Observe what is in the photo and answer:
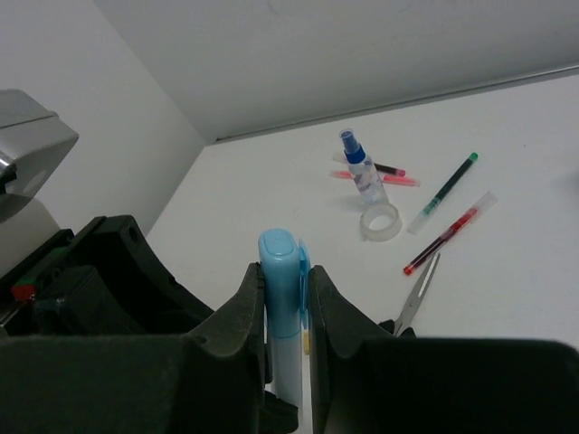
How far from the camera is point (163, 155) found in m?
0.87

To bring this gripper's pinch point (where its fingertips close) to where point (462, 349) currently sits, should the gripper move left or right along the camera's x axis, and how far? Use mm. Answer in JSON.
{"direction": "right", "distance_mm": 18}

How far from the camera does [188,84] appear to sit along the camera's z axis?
830mm

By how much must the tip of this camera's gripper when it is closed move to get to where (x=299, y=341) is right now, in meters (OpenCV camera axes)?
(0.004, 0.029, 0.004)

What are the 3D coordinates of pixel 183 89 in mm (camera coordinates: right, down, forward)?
(-267, -313, 853)

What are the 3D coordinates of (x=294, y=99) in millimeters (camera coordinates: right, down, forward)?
(1, -258, 759)

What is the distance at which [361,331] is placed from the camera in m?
0.08

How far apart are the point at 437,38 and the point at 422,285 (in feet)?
1.36

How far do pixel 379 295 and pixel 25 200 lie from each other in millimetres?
353

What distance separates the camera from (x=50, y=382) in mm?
31

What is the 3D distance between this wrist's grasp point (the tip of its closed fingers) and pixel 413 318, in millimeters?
269

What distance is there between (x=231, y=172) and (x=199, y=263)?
22.2 centimetres

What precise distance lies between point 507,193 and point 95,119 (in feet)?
2.50

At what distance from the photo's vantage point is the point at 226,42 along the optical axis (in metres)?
0.71

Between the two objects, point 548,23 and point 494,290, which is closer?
point 494,290

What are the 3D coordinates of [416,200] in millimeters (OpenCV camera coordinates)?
(161, -25, 467)

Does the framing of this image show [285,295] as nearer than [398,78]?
Yes

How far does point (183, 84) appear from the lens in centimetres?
83.7

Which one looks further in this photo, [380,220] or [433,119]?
[433,119]

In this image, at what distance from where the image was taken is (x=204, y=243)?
62.0cm

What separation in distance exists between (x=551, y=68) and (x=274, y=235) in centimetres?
60.4

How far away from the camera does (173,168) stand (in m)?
0.89

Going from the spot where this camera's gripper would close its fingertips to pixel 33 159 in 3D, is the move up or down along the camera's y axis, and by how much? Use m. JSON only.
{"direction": "up", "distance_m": 0.041}

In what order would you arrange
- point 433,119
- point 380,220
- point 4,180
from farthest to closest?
1. point 433,119
2. point 380,220
3. point 4,180

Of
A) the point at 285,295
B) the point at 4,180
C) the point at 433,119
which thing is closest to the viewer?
the point at 4,180

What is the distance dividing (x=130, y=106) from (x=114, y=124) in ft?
0.20

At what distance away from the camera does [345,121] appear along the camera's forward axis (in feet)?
2.15
